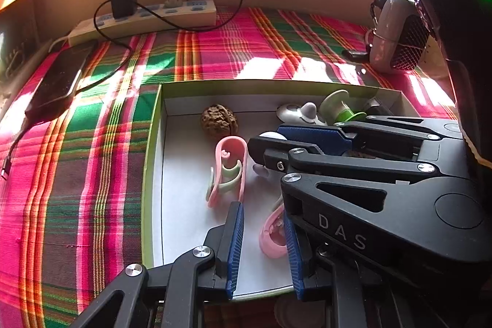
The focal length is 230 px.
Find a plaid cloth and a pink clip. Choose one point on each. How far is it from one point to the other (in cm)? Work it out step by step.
Plaid cloth: pixel (75, 183), depth ≈ 12.8 cm
Pink clip: pixel (231, 149), depth ≈ 15.0 cm
Difference across the image ≈ 12.6 cm
Depth difference = 15.0 - 12.8 = 2.2 cm
Straight-line distance = sqrt(difference across the image^2 + depth difference^2) = sqrt(12.6^2 + 2.2^2) = 12.8 cm
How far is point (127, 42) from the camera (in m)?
0.259
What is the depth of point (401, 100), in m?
0.210
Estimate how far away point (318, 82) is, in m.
0.182
